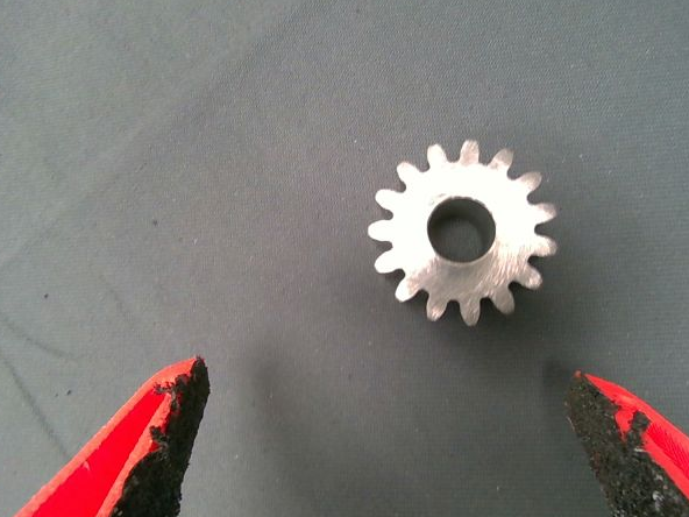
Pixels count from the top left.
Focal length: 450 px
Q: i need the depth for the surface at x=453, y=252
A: 12.2 centimeters
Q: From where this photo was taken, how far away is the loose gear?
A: 12.2 centimeters
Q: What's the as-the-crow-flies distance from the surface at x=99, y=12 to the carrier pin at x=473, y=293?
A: This image doesn't seem to have a carrier pin in it.
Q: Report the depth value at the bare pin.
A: I can't spot any bare pin.
